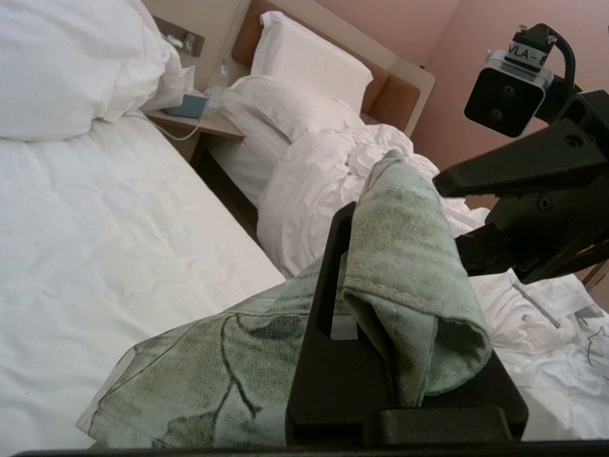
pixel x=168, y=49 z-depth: 108.7 cm.
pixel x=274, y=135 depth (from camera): 158.5 cm.
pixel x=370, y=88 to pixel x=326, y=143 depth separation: 106.9 cm.
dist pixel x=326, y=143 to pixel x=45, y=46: 85.1 cm.
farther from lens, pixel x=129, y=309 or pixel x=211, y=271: Pixel x=211, y=271.
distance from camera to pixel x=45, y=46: 73.5 cm.
